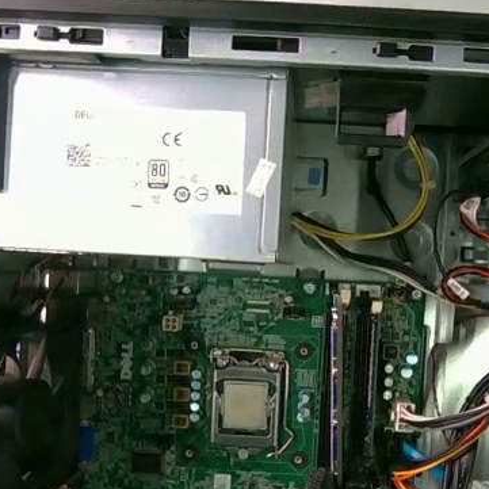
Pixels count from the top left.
Q: Give your best guess for how wide the CPU socket is. Measure in cm. Answer in a sentence.
A: The width of the CPU socket is 4.8 centimetres.
